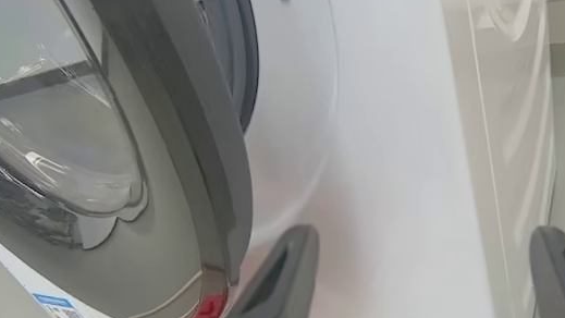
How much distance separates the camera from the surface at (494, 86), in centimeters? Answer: about 34.2cm
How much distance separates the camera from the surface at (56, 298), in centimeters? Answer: about 66.2cm
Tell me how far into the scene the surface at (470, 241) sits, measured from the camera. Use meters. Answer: about 0.320m
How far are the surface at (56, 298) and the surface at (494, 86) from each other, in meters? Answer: about 0.542m
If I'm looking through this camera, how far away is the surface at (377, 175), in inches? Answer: about 12.8in
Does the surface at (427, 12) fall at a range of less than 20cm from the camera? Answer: no
